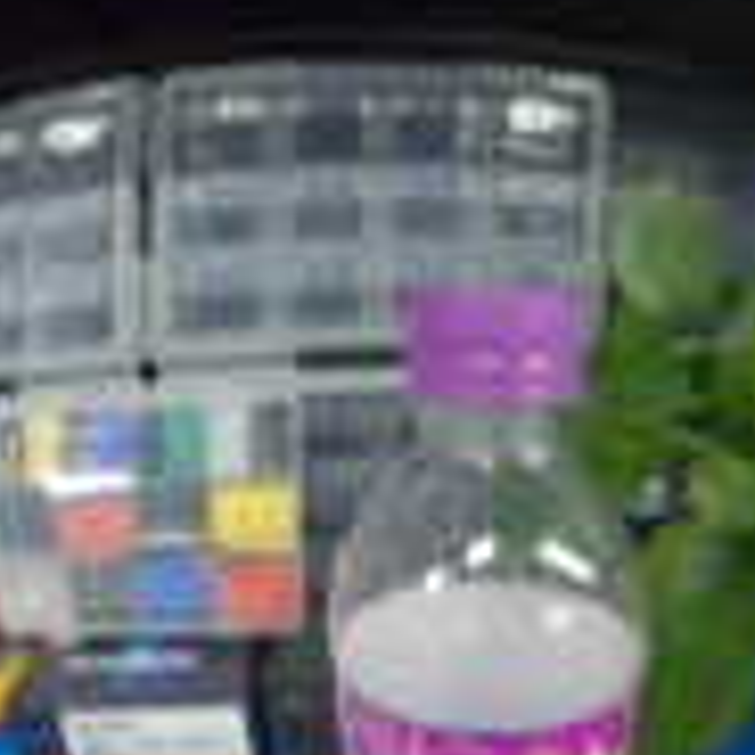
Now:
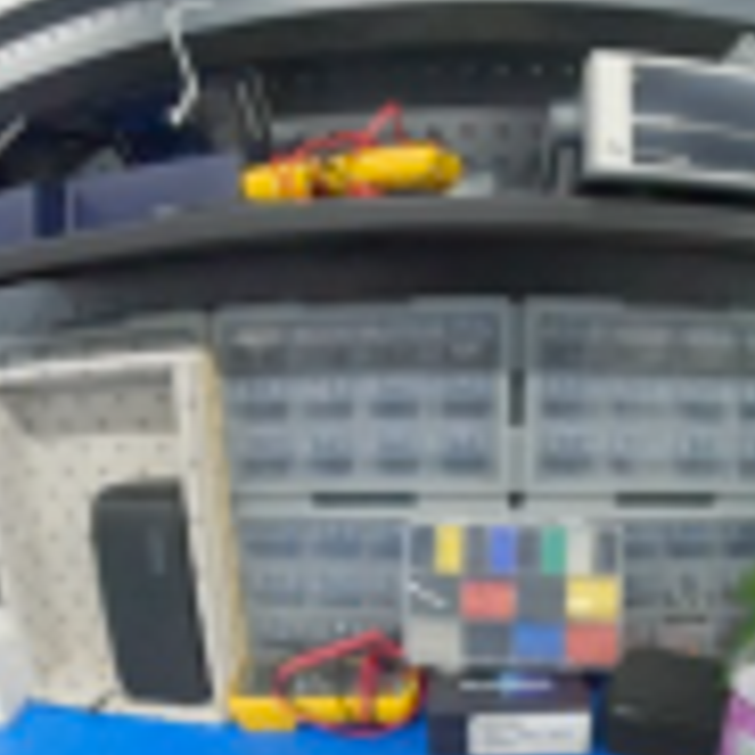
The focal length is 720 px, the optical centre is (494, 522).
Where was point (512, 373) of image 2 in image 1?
[138, 180]
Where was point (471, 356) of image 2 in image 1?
[86, 166]
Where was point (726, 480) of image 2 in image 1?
hidden
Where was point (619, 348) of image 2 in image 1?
[298, 128]
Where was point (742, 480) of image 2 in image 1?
hidden
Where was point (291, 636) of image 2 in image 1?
out of view
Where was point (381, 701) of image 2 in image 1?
out of view
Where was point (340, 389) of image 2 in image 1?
out of view
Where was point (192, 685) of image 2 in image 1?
out of view
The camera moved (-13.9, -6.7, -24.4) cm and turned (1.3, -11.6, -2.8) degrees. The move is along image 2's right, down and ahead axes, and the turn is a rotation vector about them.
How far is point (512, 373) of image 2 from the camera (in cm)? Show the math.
In image 1: (138, 180)
Lens distortion: too large to triangulate
Depth ≈ 63.0 cm
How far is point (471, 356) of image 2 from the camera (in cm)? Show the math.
In image 1: (86, 166)
Lens distortion: too large to triangulate
Depth ≈ 62.2 cm
